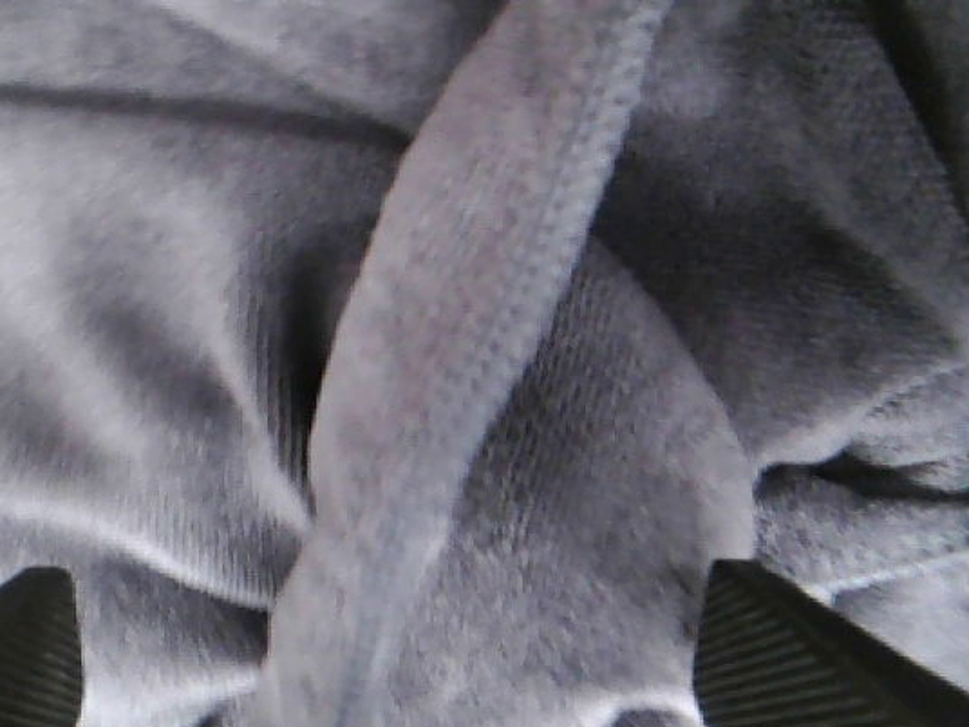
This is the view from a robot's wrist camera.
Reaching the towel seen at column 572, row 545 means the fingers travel 0.029 m to the right, 0.003 m up and 0.017 m forward.
